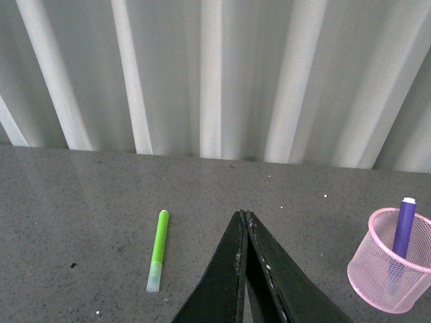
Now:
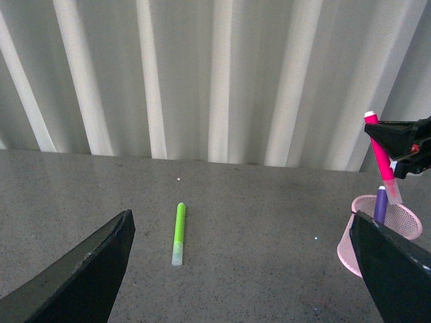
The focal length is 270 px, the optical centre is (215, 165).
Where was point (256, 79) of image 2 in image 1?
[254, 61]
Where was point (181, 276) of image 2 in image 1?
[157, 306]
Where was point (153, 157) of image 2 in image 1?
[138, 151]
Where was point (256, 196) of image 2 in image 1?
[253, 201]
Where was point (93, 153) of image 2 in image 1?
[70, 148]
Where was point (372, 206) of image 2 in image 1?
[393, 221]
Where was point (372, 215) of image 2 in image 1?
[393, 234]
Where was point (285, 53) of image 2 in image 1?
[289, 29]
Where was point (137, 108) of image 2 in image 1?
[117, 97]
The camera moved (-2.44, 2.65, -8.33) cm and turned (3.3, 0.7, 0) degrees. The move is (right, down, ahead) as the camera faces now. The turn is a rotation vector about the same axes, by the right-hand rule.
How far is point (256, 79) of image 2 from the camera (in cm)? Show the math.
Match in image 1: (254, 61)
Lens distortion: small
Without the rotation = (254, 61) rotated by (-3.3, -0.7, 0) degrees = (250, 79)
Disparity in x = 250 − 256 = -6 px, too small to triangulate
Depth by eye ≈ 58.8 cm
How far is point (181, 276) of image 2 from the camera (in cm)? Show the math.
Match in image 1: (157, 306)
Lens distortion: small
Without the rotation = (157, 306) rotated by (-3.3, -0.7, 0) degrees = (152, 327)
Disparity in y = 327 − 276 = 51 px
Pixels from centre = 327 − 165 = 162 px
Depth = (focal length × move down − pixels from centre × move ahead) / disparity = (270 × 2.65 − 162 × (-8.33)) / 51 = (715.5 − (-1349.46)) / 51 = 2064.96 / 51 = 40.5 cm
